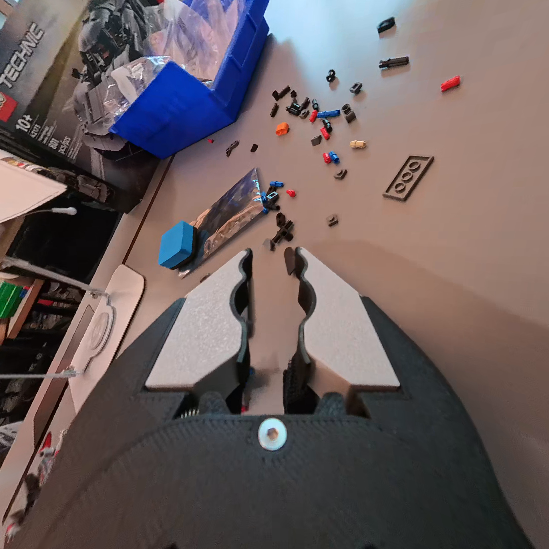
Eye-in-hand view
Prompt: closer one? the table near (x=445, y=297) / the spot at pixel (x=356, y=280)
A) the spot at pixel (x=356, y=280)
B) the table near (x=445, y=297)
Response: B

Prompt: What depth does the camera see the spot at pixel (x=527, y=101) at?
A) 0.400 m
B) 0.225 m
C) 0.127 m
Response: C

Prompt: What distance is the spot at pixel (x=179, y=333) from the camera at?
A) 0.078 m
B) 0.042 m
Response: A

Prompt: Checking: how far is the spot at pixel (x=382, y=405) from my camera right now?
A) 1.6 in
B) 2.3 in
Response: B

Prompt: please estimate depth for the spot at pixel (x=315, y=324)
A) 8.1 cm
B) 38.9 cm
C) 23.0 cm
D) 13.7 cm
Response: A

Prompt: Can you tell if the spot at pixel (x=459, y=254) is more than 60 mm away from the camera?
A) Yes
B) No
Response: A

